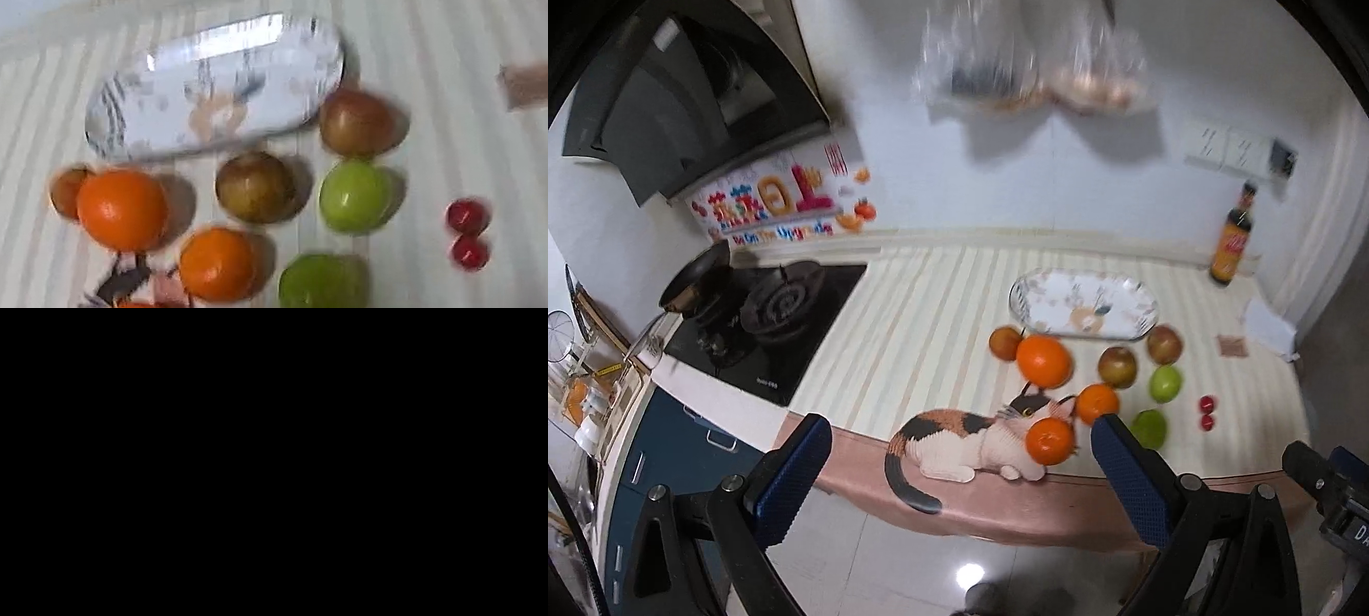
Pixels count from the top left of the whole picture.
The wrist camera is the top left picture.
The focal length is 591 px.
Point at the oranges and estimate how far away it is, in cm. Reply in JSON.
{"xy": [122, 206], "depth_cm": 47.4}
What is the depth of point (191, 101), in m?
0.598
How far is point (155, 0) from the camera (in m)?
0.696
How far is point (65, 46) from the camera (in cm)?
74.6
